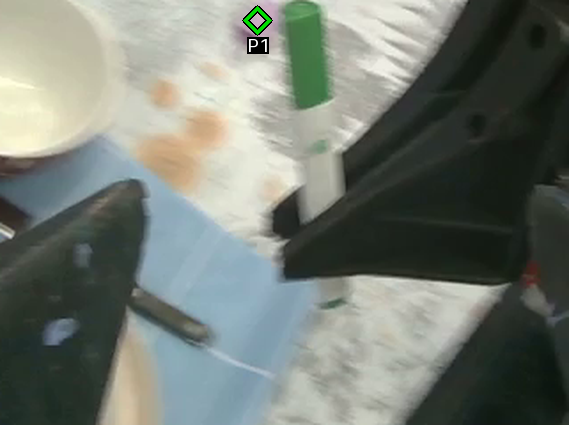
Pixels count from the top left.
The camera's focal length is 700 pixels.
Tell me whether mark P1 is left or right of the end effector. left
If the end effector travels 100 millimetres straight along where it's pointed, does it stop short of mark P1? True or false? True.
